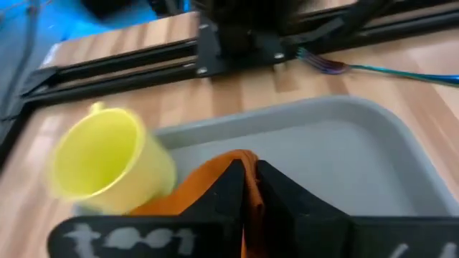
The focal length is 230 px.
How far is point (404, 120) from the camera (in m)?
0.252
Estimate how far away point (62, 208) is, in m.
0.281
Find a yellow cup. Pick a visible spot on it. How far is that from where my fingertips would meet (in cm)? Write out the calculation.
Where the fingertips would meet: at (252, 171), depth ≈ 11.0 cm
Yellow cup: at (107, 161), depth ≈ 24.7 cm
Forward = object depth − fingertip depth = 24.7 − 11.0 = 13.7 cm
Right of the fingertips ≈ -14.2 cm
Down from the fingertips ≈ 1.3 cm
Distance = √(forward² + right² + down²) = √(13.7² + (-14.2)² + 1.3²) = 19.8 cm
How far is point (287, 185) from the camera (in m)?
0.078
